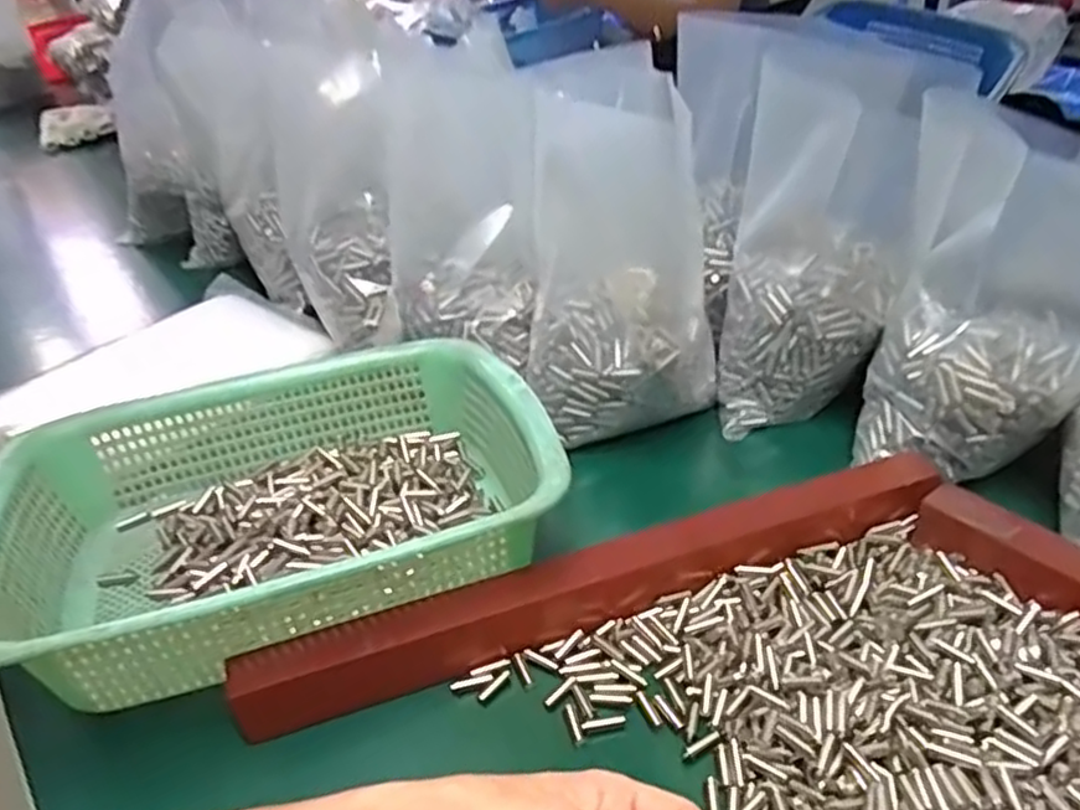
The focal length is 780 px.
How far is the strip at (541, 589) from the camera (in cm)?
42.9
